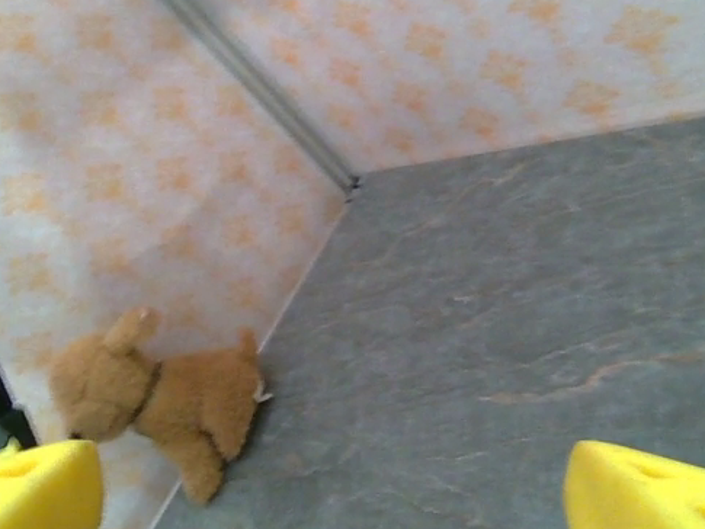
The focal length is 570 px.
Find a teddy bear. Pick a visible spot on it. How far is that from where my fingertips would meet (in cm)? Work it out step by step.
Where the fingertips would meet: pixel (335, 469), depth ≈ 9.3 cm
Teddy bear: pixel (196, 401), depth ≈ 63.9 cm
Ahead = object depth - fingertip depth = 63.9 - 9.3 = 54.6 cm
Right of the fingertips ≈ -15.3 cm
Down from the fingertips ≈ 13.0 cm
Distance = √(ahead² + right² + down²) = √(54.6² + (-15.3)² + 13.0²) = 58.2 cm
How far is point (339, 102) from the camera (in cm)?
81.2
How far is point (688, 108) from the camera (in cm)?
53.5
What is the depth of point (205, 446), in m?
0.643
